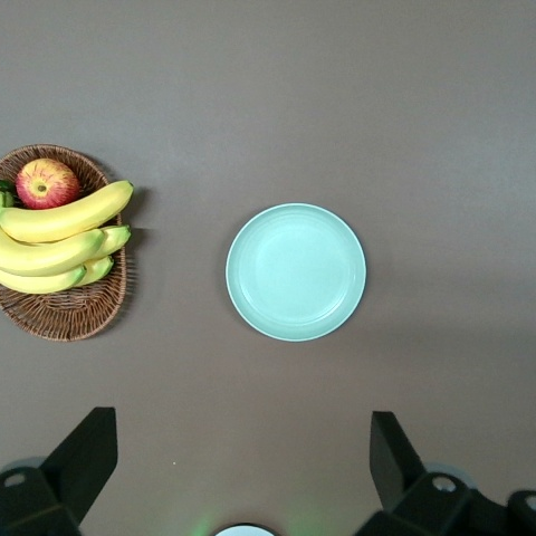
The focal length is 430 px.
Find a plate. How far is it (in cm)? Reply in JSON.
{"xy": [295, 273], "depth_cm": 63.6}
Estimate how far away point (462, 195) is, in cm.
61.9
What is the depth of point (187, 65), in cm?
60.1
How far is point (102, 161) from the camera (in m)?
0.623
